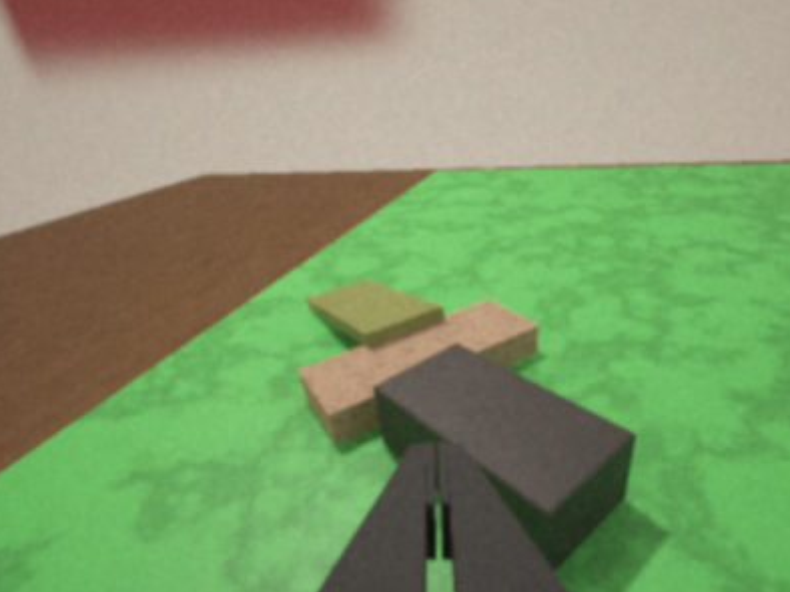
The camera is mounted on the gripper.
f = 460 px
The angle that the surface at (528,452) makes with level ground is 0 degrees.
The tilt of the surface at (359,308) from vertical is 80 degrees.
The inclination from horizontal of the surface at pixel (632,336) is 0 degrees.
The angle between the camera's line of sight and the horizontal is 25 degrees.
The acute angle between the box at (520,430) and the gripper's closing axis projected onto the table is 51 degrees.
